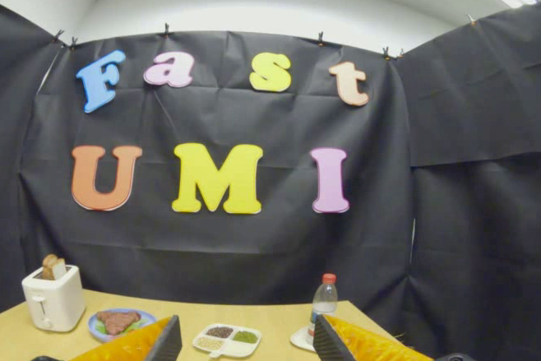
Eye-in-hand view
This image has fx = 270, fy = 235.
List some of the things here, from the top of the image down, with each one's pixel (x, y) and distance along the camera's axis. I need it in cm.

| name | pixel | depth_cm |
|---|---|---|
| colorful foam letter | [173, 69] | 101.9 |
| colorful foam letter | [270, 73] | 109.9 |
| colorful foam letter | [95, 76] | 94.3 |
| colorful foam letter | [347, 77] | 114.5 |
| colorful foam letter | [237, 175] | 105.3 |
| colorful foam letter | [83, 190] | 91.9 |
| colorful foam letter | [330, 199] | 109.0 |
| bottle with red cap | [325, 298] | 58.1 |
| white toaster | [58, 304] | 46.7 |
| steak | [115, 322] | 56.1 |
| white divided sauce dish | [216, 347] | 55.1 |

